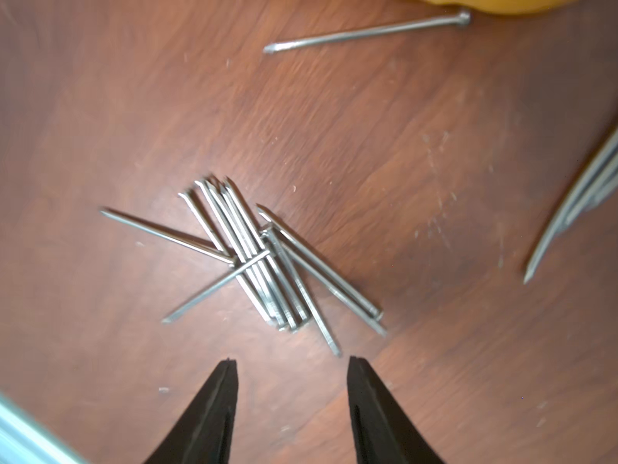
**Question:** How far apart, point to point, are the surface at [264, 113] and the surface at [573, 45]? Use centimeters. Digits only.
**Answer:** 11.3

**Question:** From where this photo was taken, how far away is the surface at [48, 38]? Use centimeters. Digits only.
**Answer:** 10.3

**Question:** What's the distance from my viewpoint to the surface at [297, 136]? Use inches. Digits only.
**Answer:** 4.2

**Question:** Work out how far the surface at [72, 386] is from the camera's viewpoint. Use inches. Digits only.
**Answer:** 5.7

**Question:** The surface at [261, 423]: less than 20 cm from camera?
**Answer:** Yep

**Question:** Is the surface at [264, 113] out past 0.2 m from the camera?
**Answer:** Nope

